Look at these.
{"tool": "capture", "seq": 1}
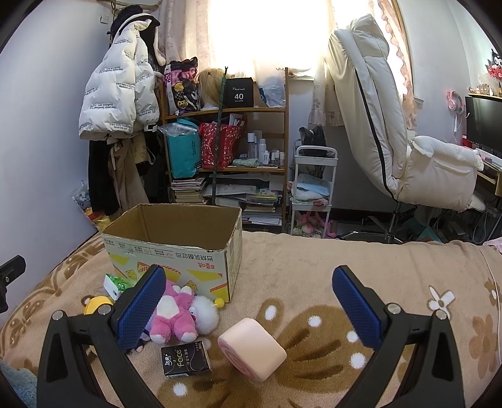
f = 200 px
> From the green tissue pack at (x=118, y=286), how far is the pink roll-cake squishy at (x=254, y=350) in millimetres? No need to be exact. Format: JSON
{"value_mm": 220}
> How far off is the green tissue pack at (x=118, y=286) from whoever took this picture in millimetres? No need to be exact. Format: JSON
{"value_mm": 235}
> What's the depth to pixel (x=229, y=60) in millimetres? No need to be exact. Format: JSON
{"value_mm": 947}
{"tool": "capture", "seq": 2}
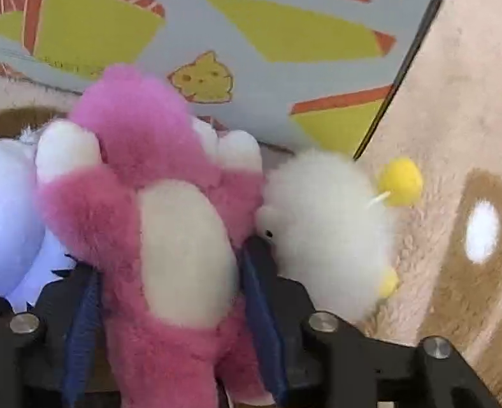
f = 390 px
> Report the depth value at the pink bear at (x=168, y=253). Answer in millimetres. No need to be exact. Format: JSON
{"value_mm": 98}
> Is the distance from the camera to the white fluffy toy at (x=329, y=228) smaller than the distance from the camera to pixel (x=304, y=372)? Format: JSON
{"value": false}
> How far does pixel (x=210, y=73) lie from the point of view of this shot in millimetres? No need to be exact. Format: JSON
{"value_mm": 128}
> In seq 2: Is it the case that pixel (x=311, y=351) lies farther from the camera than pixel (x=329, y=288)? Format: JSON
{"value": false}
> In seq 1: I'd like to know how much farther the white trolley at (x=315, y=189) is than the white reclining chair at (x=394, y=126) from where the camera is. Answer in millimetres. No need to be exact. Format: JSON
{"value_mm": 428}
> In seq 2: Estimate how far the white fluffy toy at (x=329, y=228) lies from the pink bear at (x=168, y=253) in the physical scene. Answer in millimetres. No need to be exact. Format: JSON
{"value_mm": 45}
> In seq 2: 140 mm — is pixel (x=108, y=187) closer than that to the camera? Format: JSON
{"value": true}
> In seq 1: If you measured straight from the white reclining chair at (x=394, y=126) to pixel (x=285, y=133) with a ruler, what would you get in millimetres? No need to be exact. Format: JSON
{"value_mm": 532}
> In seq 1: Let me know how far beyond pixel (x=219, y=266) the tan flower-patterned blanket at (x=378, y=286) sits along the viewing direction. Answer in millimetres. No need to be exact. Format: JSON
{"value_mm": 45}
